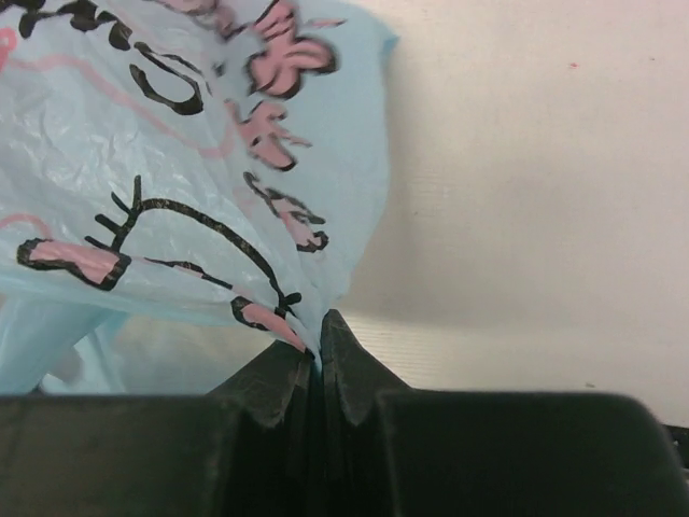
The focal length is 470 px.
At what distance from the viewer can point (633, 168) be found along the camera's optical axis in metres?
0.30

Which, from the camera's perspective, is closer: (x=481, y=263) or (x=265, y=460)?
(x=265, y=460)

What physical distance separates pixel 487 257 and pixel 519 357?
6.9 cm

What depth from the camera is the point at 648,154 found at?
11.93 inches

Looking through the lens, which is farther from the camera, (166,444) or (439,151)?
(439,151)

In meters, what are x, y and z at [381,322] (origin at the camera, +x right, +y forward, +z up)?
(0.026, 0.334, -0.045)

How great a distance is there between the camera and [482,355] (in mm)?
321

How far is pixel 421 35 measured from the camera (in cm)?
33.0

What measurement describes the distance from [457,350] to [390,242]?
0.09 m

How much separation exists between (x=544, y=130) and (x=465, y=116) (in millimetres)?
52

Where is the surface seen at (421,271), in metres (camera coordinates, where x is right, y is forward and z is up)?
(0.053, 0.329, -0.009)

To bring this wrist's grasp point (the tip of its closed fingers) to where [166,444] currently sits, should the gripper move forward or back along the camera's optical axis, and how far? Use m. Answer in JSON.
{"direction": "back", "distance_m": 0.119}

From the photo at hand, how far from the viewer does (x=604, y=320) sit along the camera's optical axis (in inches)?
12.07

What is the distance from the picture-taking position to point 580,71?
31.1cm

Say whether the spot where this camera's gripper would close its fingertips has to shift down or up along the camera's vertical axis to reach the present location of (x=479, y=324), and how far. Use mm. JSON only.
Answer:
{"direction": "down", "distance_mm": 27}

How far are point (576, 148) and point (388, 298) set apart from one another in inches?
6.28

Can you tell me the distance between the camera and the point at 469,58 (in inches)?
12.76

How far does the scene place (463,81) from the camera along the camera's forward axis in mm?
325

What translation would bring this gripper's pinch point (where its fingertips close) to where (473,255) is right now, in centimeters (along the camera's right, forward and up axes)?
(9.7, 17.3, 2.0)

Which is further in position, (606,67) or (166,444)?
(606,67)

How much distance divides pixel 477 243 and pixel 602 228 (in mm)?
79

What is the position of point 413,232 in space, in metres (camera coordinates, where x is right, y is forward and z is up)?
(0.048, 0.330, 0.019)

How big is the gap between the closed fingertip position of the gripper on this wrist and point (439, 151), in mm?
214

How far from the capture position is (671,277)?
0.983 feet
